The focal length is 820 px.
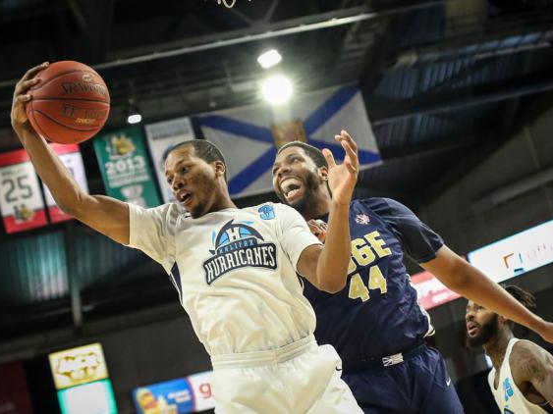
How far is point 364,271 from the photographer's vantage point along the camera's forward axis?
4.02m

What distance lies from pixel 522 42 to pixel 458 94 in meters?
1.78

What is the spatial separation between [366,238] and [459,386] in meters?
13.6

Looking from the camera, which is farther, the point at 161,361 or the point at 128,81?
the point at 161,361

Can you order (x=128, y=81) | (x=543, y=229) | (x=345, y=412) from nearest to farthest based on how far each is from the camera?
1. (x=345, y=412)
2. (x=128, y=81)
3. (x=543, y=229)

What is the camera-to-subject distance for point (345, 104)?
12.6m

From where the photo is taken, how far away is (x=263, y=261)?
126 inches

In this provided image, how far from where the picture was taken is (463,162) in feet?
60.5

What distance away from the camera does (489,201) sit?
17211 millimetres

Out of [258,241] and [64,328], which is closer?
[258,241]

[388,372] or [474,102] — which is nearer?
[388,372]

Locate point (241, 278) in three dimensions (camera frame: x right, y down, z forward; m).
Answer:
(-0.14, 0.27, 3.14)

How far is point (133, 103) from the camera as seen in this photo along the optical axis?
1236cm

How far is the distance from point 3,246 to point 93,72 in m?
14.5

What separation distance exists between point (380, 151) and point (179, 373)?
724 cm

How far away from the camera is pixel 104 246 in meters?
18.3

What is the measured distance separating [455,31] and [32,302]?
11.9 meters

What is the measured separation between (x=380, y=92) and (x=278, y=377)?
513 inches

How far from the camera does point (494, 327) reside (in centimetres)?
614

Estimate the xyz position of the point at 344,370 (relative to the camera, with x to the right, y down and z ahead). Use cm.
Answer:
(33, 79, 395)

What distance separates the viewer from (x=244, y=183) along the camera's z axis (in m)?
11.9

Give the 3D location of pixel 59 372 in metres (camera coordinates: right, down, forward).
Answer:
(-4.64, 3.54, 17.58)

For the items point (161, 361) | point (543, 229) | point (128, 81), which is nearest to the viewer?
point (128, 81)
